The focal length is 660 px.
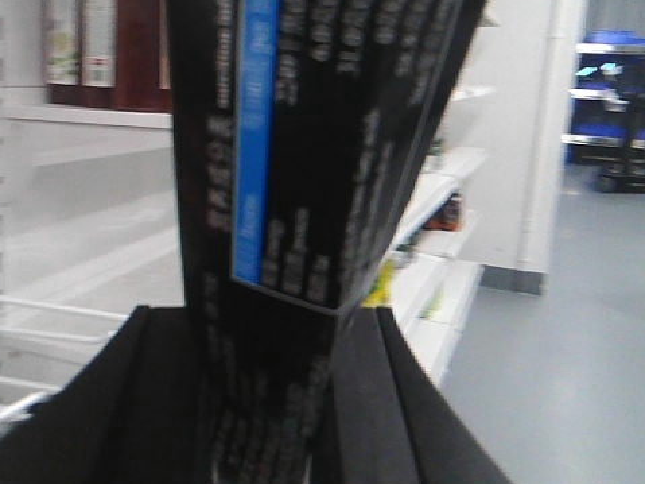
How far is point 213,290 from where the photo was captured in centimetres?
7.9

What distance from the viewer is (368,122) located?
0.061 m

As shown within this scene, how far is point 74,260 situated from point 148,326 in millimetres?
916

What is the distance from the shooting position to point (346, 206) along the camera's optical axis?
0.214ft

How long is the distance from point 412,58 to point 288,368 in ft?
0.134

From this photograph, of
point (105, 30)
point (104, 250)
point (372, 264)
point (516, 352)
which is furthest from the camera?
point (516, 352)

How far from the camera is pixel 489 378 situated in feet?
7.965

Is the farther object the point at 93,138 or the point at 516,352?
the point at 516,352

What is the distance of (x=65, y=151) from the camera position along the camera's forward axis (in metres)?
0.761

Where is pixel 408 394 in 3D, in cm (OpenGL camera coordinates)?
(1.1, -2.0, -9.3)

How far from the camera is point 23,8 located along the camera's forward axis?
31.11 inches

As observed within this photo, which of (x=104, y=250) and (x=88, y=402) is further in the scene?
(x=104, y=250)

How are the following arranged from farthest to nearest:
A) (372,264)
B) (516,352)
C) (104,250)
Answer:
(516,352), (104,250), (372,264)

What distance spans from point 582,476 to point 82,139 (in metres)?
1.671

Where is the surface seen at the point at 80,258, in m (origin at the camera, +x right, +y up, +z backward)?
(-0.360, -0.025, -0.969)

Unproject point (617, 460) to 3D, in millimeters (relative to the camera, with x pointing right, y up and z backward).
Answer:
(809, -597, -1990)

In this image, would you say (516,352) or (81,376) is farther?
(516,352)

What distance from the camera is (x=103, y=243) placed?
1017 millimetres

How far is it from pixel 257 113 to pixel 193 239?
19 millimetres

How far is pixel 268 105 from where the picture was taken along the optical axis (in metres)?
0.062

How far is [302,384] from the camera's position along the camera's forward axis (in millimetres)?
84

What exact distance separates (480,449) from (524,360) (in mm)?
2649
